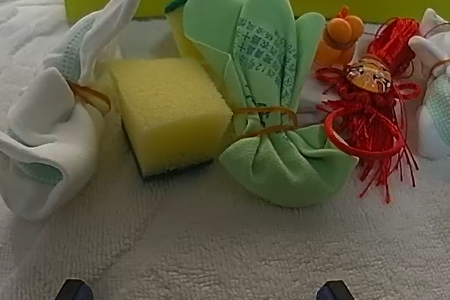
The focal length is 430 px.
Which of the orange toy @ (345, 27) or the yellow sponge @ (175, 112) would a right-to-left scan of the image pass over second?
The yellow sponge
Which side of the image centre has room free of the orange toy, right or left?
Left
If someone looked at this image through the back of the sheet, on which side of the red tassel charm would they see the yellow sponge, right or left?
Right
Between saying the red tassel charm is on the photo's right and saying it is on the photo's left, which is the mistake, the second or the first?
The second
